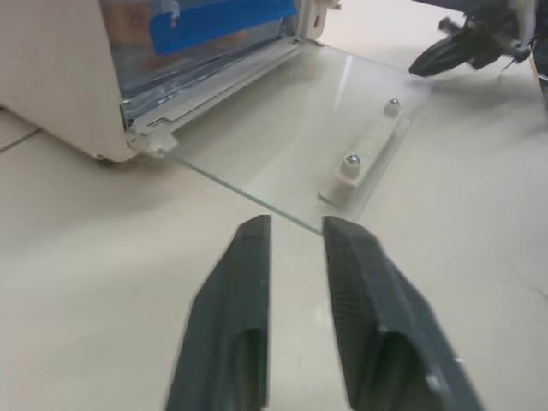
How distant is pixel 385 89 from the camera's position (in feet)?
1.14

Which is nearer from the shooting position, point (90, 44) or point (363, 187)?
point (90, 44)

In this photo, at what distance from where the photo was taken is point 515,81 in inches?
15.33

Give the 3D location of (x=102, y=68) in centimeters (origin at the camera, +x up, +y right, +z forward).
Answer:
(7.4, -9.1, 17.8)

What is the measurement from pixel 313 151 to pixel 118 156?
0.14 metres

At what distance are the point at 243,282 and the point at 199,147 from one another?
20.5cm

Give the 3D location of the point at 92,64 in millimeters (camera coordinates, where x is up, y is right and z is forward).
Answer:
(76, -97, 178)

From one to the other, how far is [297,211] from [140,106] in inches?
4.92

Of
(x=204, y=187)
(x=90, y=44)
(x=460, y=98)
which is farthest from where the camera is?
(x=460, y=98)

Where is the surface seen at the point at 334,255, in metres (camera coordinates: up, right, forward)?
(-0.012, 0.015, 0.083)

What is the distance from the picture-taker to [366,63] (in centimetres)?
38.9

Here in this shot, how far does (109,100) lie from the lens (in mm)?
189

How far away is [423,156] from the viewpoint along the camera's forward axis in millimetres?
271

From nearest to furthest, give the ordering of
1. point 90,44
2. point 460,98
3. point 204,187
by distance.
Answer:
point 90,44 → point 204,187 → point 460,98

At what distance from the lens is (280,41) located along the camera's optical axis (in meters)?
0.35

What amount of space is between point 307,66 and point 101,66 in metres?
0.25

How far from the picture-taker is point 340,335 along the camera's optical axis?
7.5 centimetres

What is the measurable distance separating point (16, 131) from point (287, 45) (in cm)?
25.3

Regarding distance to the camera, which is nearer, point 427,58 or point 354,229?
point 354,229

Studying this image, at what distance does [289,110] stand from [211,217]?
0.467ft

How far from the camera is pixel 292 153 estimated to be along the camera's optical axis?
0.855 feet

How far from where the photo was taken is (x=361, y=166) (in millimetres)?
252

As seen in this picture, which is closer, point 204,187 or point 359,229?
point 359,229
